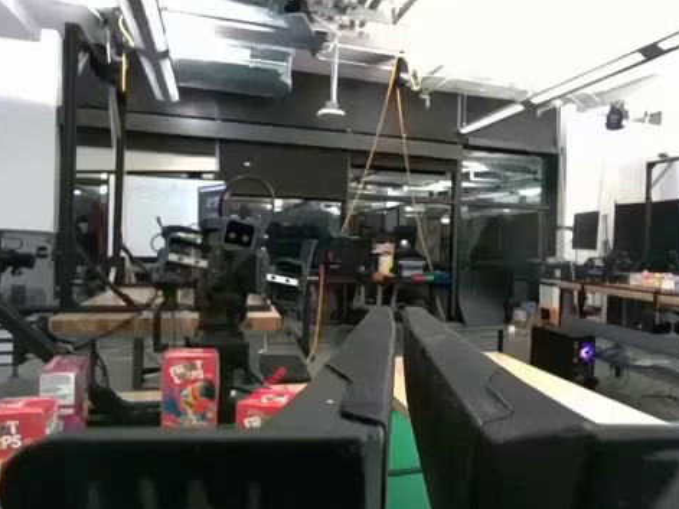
Could you estimate how far the spot at (591, 322) is from the camera, in centimetres? Digits only.
361
Could you estimate how far the spot at (449, 114) is from the camera, in centimetres? Digits only.
499
Could you estimate how far the spot at (227, 87) is from the camera, in centimetres? Digits only.
428
Could you estimate how far the spot at (202, 103) is from the camera, in centimetres? Digits only.
446
Could you estimate how far the spot at (459, 270) is from the camera, in centimetres? Digits only.
501
